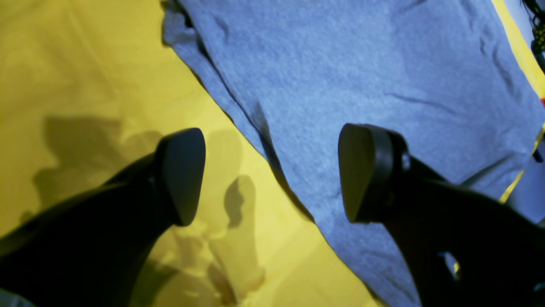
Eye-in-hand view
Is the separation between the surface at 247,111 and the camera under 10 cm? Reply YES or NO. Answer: NO
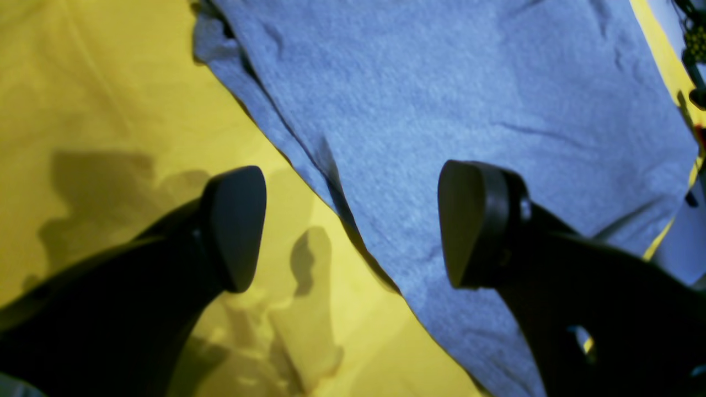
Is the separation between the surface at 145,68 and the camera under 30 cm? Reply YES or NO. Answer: YES
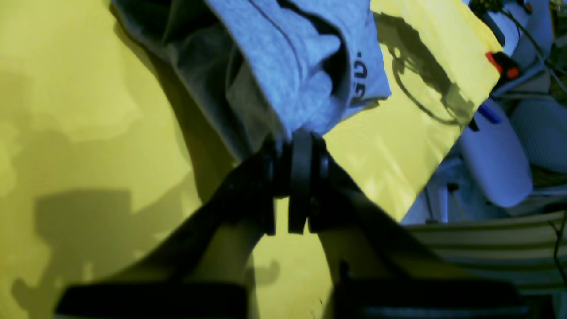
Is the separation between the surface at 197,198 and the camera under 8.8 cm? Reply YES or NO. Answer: NO
